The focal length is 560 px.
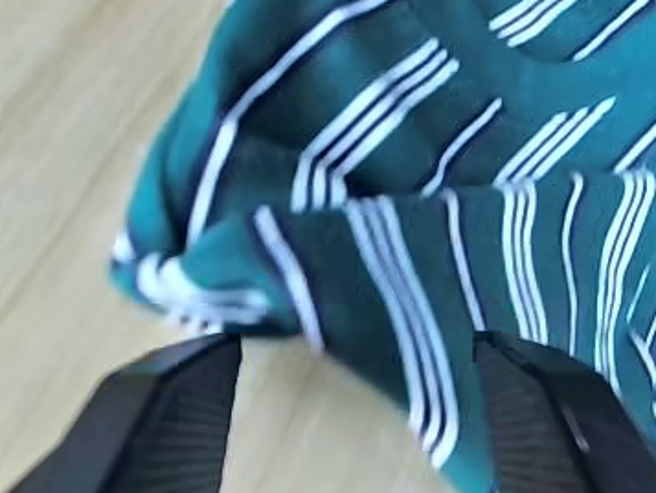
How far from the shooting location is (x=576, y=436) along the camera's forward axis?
6.5 cm

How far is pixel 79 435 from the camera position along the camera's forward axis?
6.3cm

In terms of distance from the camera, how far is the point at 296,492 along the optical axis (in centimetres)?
13.6

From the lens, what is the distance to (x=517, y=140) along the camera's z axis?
6.93 inches

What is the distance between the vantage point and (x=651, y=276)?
21.4 cm

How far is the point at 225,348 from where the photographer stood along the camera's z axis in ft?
0.297
